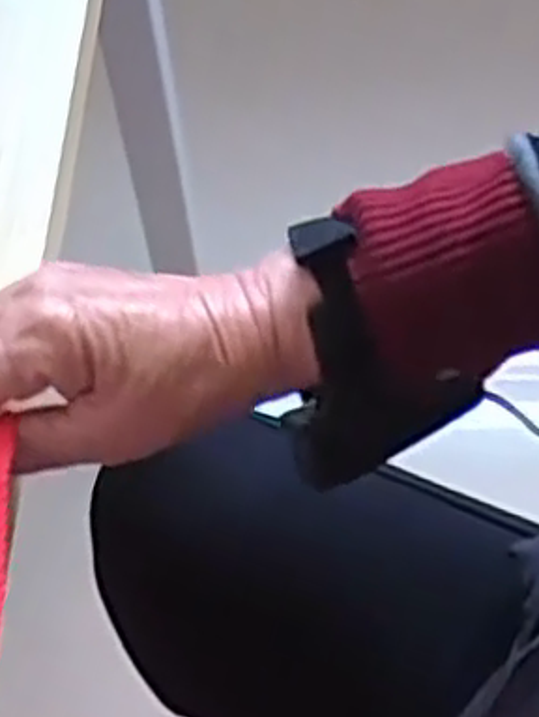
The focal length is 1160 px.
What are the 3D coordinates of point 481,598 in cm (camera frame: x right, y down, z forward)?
(9.8, 11.1, 55.2)

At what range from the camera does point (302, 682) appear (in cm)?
57.9

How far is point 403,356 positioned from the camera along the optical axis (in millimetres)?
381

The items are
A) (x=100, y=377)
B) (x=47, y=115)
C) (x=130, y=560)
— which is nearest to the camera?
(x=100, y=377)

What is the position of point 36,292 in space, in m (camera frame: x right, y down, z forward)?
(-0.075, -0.021, 0.370)

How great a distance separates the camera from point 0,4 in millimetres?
562

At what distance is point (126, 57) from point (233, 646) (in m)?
0.660

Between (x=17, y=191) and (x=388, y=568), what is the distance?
247mm

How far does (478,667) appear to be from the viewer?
55.6 cm

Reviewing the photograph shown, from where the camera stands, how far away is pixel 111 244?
1.199m

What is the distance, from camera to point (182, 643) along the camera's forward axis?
23.34 inches

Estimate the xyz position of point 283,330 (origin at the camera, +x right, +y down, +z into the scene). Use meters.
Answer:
(0.004, -0.009, 0.376)

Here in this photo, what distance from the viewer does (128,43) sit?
106.7 centimetres

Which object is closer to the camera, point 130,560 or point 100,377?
point 100,377

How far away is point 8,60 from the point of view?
0.541 m

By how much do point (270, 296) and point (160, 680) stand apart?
30.3cm

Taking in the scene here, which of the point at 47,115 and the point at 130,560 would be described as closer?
the point at 47,115

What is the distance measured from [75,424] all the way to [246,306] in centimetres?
6.7

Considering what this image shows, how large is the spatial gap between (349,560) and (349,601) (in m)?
0.021

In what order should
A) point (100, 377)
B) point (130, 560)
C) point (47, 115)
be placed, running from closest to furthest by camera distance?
point (100, 377), point (47, 115), point (130, 560)

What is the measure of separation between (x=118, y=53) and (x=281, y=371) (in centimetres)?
76.5

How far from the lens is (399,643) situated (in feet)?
1.853

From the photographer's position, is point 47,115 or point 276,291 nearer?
point 276,291
